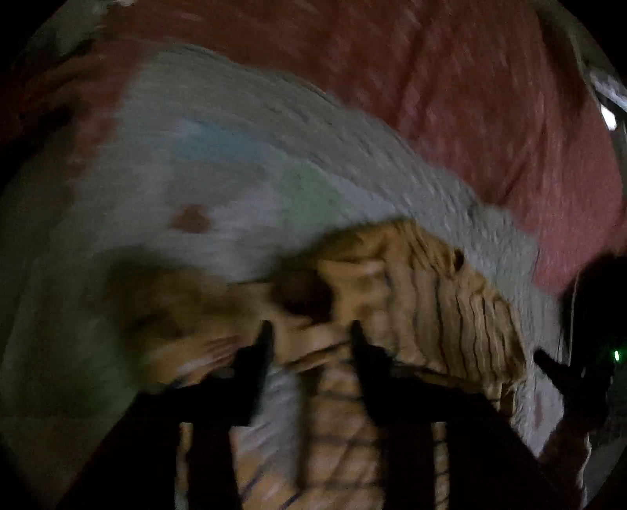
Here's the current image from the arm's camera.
What's the camera's distance to the pale grey textured cloth at column 220, row 130? A rough figure will do. 25 cm
Tell me how far it is between the point at column 290, row 378 and the pale grey textured cloth at column 220, row 130. A rough figure will do. 28 cm
Estimate the real-world distance between the red patterned bedcover at column 450, row 79 and the point at column 478, row 277. A rough figure will do. 31 cm
In terms of distance from the camera, does the point at column 478, row 277 exceed the point at column 436, row 110? yes
I'm trying to tell which is farther from the camera, the point at column 290, row 378 or the red patterned bedcover at column 450, row 79. the red patterned bedcover at column 450, row 79
Quick one: depth of the point at column 410, row 227? A rough figure will do. 31 cm
Is the point at column 181, row 230 nearer the camera than the point at column 386, row 227, or is it the reverse? the point at column 181, row 230
